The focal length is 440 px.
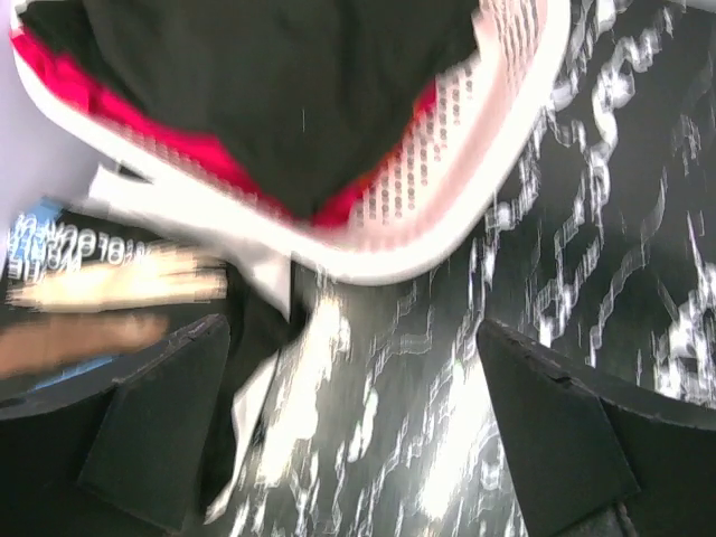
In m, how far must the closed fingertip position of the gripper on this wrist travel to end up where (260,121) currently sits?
0.177

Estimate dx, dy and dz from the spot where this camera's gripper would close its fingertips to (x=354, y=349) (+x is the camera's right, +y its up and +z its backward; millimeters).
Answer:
(-3, -45, -213)

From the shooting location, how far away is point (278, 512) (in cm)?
37.4

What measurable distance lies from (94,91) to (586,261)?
15.24 inches

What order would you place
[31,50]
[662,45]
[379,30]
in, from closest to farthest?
1. [379,30]
2. [31,50]
3. [662,45]

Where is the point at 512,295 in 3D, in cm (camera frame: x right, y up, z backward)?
(12.1, -1.8, -34.3)

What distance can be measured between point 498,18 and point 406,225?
0.157 metres

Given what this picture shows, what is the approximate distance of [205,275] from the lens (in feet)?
1.035

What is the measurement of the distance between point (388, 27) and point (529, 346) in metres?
0.229

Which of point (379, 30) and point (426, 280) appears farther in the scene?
point (426, 280)

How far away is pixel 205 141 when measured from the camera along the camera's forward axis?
30.7 cm

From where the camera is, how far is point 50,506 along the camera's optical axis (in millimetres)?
66

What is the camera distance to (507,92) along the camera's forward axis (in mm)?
290

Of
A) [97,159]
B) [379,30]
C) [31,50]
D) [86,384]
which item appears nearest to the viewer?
[86,384]

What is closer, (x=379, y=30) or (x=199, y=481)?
(x=379, y=30)

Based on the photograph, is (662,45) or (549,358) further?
(662,45)

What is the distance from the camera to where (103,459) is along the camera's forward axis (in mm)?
77

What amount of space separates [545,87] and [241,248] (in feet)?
0.799

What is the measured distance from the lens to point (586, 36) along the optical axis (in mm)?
333

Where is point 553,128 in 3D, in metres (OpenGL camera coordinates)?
(0.151, 0.113, -0.337)

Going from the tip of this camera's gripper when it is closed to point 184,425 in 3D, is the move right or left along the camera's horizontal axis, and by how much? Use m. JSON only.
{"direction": "left", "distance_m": 0.043}

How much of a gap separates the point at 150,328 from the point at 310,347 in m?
0.125

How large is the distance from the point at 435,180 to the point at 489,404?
183 mm

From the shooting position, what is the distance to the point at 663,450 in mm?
61

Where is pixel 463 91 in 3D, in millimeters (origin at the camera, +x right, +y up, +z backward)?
(81, 141, -337)

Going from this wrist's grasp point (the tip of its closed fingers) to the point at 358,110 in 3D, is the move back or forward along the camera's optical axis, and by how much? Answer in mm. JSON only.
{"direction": "forward", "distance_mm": 119}

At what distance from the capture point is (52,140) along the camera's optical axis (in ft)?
1.193
